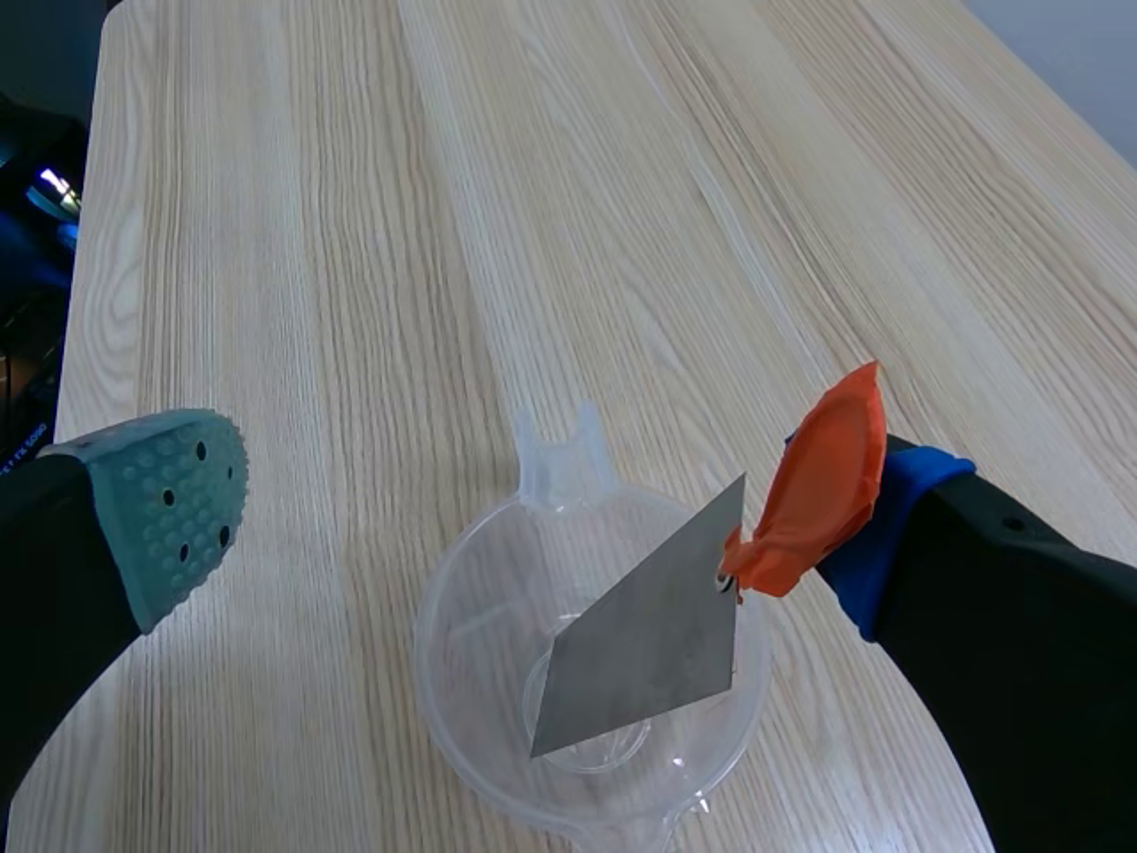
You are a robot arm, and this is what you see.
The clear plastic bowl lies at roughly 10.8 inches from the camera.
